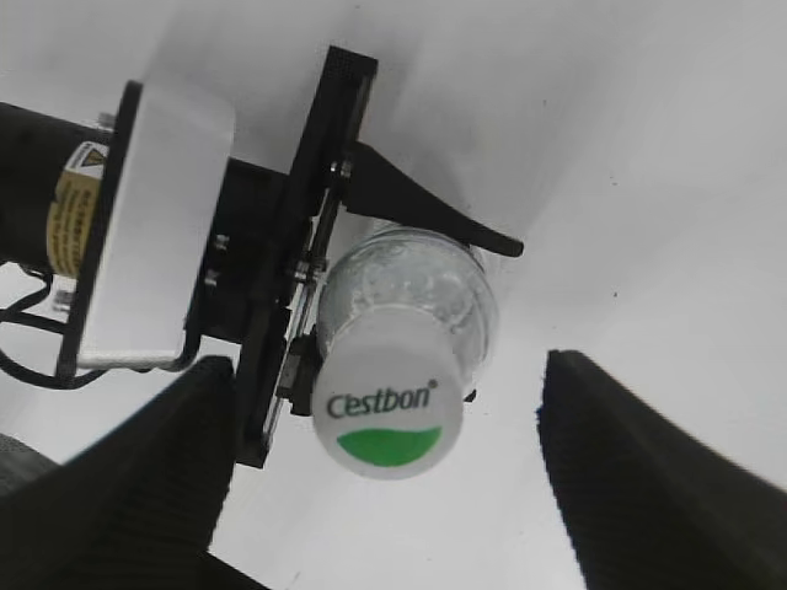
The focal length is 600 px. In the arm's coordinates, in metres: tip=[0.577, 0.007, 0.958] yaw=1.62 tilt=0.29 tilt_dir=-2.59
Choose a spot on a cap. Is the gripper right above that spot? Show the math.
Cap: at (387, 416)
Going straight down, the gripper lands at: (390, 399)
Error right in the image: about 0.000 m
Error up in the image: about -0.003 m
Image right, in the arm's axes = (cos(yaw), sin(yaw)) = (cos(1.62), sin(1.62)) = (-0.049, 0.999)
Image up, in the arm's axes = (-sin(yaw), cos(yaw)) = (-0.999, -0.049)
Move = error right * image right + error up * image up = 0.000 * (-0.049, 0.999) + (-0.003) * (-0.999, -0.049) = (0.003, 0.000) m
New position = tip + move = (0.577, 0.007) + (0.003, 0.000) = (0.580, 0.007) m
Distance to move = sqrt(0.003^2 + 0.000^2) = 0.003 m
Lined up (within 0.02 m)? 0.003 < 0.02, so yes
